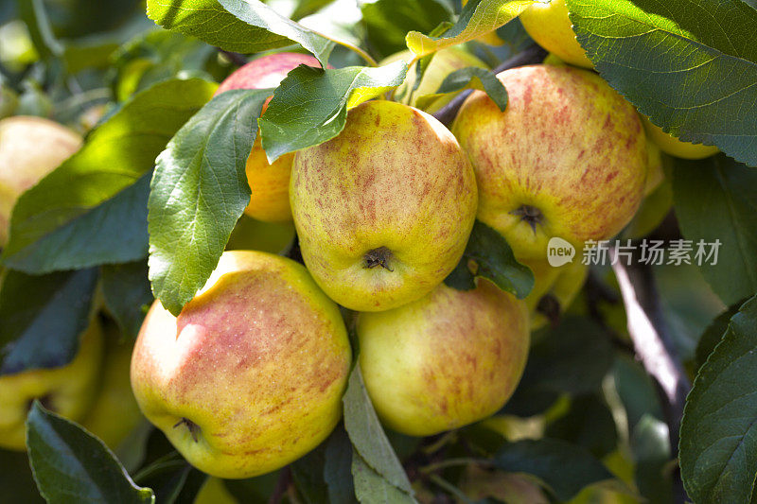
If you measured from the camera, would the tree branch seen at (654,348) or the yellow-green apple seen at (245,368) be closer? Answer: yellow-green apple
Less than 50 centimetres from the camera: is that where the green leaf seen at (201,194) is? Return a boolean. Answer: True
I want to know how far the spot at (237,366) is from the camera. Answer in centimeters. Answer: 36.2
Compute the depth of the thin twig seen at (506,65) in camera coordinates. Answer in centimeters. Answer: 41.3
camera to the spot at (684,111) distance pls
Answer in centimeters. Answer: 35.8
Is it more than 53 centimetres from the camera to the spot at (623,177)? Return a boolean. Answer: False
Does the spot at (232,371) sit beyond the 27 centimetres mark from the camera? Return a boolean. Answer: True
